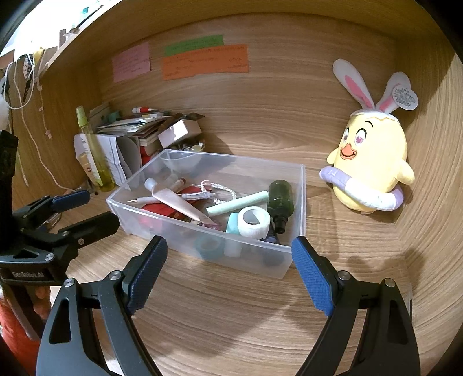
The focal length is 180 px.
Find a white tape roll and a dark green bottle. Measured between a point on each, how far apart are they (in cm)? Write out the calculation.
White tape roll: at (253, 218), depth: about 22.2 cm
Dark green bottle: at (280, 206), depth: about 24.3 cm
Gap across the image: about 4.3 cm
Depth gap = 24.3 - 22.2 = 2.1 cm
Total distance = sqrt(gap across the image^2 + depth gap^2) = sqrt(4.3^2 + 2.1^2) = 4.8 cm
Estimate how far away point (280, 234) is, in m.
0.243
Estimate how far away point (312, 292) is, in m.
0.077
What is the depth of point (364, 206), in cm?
21.9
